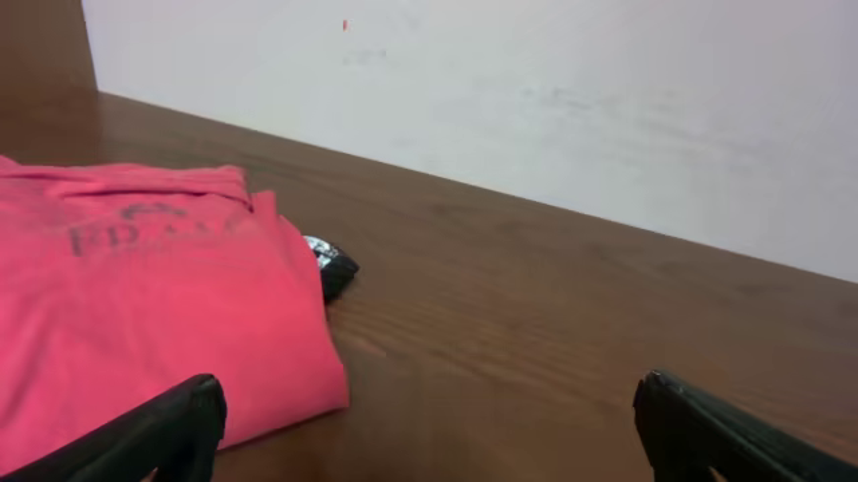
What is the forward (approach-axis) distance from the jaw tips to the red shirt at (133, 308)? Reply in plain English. It's 123 mm.
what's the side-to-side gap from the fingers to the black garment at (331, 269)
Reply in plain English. I'd say 79 mm to the left.
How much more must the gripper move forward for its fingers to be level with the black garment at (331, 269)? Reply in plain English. About 228 mm, forward only.
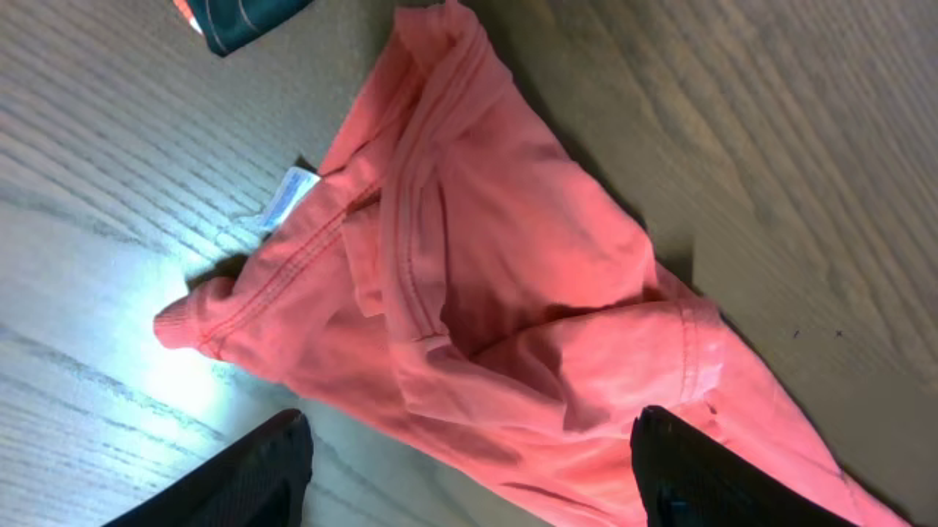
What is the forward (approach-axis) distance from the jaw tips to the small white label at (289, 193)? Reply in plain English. It's 132 mm.
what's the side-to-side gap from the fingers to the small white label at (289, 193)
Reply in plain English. I'd say 80 mm to the left.
